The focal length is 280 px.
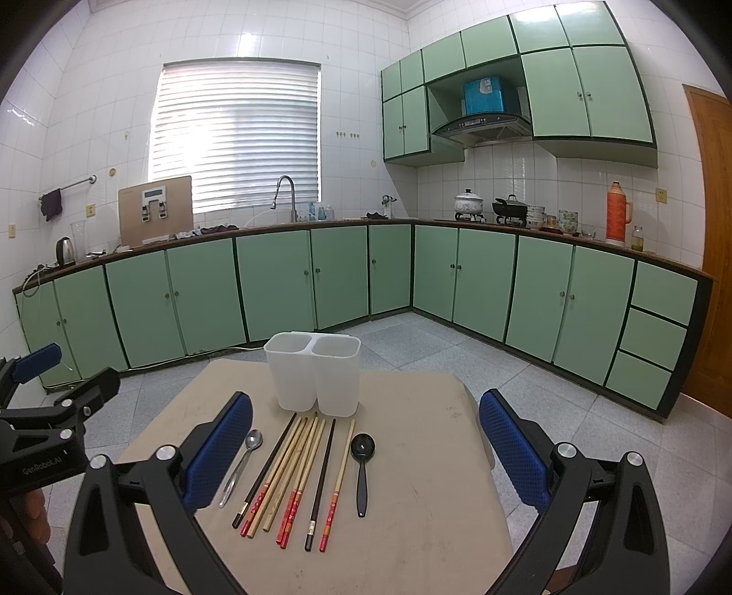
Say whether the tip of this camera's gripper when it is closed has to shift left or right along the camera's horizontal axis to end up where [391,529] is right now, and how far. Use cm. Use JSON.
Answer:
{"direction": "right", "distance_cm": 2.8}

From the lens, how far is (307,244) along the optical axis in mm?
1707

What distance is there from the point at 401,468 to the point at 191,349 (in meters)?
1.630

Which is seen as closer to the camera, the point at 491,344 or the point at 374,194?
the point at 491,344

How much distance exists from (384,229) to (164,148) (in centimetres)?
184.4

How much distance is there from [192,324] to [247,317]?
360 mm

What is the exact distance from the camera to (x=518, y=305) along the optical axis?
4.890 feet

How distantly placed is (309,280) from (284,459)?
1.520 meters

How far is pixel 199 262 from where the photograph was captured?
55.09 inches

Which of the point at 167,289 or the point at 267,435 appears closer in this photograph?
the point at 267,435

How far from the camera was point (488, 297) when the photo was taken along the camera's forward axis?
1.672m

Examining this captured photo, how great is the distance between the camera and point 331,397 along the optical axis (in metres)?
0.427

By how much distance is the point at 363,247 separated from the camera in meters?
1.951

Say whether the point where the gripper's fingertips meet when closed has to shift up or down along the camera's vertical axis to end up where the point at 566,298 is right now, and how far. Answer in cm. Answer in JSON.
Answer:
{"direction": "up", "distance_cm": 11.1}

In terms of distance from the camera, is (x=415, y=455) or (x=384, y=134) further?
(x=384, y=134)

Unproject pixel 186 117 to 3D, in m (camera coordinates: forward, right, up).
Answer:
(1.422, -1.366, 1.486)

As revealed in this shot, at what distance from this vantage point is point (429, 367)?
151.9 centimetres

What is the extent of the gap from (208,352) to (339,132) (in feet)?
6.818

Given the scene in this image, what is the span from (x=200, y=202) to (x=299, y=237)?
906mm

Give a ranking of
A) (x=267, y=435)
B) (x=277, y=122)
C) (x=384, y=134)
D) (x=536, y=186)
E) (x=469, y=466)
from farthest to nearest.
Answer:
(x=384, y=134) → (x=277, y=122) → (x=536, y=186) → (x=267, y=435) → (x=469, y=466)

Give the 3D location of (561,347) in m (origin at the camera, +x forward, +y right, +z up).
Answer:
(1.273, 1.081, -0.195)

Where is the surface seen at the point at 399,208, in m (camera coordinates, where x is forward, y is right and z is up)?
(2.678, 0.332, 1.036)

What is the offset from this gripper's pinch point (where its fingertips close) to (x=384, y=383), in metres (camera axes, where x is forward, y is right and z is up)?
(0.403, 0.035, -0.102)

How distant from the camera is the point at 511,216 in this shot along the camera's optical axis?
62.84 inches

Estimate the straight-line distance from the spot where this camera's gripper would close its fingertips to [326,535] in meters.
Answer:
0.235

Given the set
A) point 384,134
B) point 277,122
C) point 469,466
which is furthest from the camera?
point 384,134

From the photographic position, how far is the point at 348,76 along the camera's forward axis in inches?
77.08
